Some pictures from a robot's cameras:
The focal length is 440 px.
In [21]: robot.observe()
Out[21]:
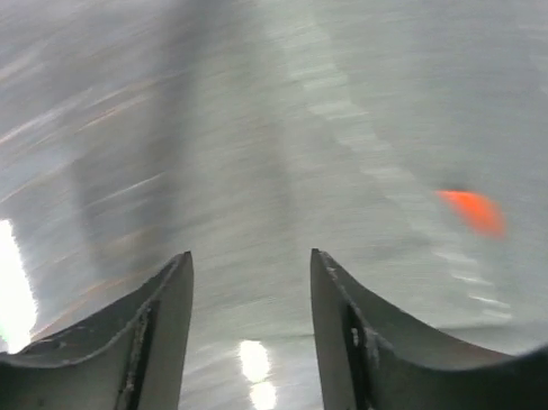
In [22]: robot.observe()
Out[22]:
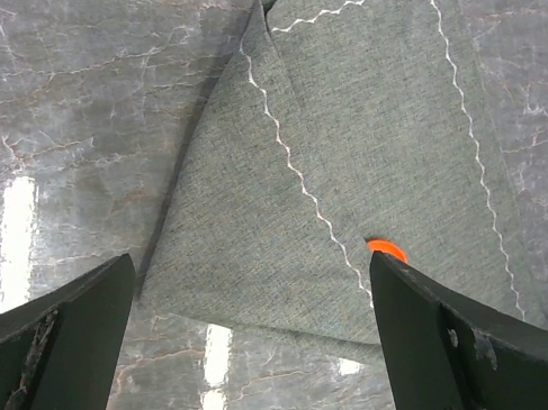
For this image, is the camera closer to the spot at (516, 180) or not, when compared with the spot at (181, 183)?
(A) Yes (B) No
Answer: (B)
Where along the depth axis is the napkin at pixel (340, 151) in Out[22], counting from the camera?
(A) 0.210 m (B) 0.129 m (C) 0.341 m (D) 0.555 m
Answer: (C)
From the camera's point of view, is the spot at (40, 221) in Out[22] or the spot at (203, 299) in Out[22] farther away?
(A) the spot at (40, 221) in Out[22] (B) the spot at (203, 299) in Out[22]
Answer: (B)
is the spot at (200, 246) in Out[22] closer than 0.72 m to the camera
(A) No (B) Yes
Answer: (B)
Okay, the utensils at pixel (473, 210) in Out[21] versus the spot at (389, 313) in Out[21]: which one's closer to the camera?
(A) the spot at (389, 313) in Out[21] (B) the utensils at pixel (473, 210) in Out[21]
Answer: (A)
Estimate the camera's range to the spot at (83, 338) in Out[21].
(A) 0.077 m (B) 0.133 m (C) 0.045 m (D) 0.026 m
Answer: (A)
